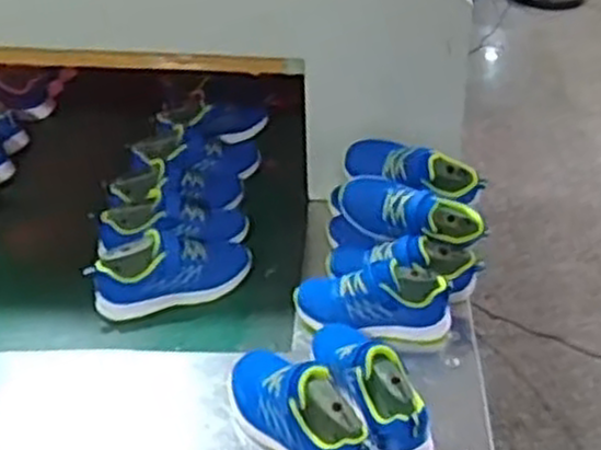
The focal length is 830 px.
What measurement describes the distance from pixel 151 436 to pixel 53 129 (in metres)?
0.82

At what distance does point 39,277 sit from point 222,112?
496mm

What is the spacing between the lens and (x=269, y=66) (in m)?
1.27

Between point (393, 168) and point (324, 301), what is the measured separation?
0.726 ft

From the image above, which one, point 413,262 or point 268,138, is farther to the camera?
point 268,138

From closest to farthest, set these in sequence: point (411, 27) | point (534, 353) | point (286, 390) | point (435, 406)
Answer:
point (286, 390) → point (435, 406) → point (411, 27) → point (534, 353)

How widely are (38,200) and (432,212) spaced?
28.06 inches

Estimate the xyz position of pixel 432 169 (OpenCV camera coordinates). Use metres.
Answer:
(0.193, -0.081, 1.194)

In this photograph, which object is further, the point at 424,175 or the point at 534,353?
the point at 534,353

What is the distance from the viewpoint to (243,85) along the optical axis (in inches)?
65.15

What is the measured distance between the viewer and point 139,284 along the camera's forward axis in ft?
4.00

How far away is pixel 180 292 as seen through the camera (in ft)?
4.06

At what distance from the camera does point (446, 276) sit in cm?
112.4

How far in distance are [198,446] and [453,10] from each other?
69.5cm

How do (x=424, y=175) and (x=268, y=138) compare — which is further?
(x=268, y=138)

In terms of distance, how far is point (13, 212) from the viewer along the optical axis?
146.5 cm

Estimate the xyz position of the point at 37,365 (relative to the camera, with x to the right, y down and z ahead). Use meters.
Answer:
(-0.327, 0.178, 1.131)

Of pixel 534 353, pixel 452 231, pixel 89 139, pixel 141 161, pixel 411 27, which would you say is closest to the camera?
pixel 452 231

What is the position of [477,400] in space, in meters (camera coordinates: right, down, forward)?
(0.224, 0.222, 1.033)

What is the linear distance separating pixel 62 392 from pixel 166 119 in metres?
0.61

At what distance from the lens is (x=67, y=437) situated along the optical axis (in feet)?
3.37

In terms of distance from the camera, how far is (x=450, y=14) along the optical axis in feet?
3.97

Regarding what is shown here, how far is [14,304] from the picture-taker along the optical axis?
128.2 centimetres
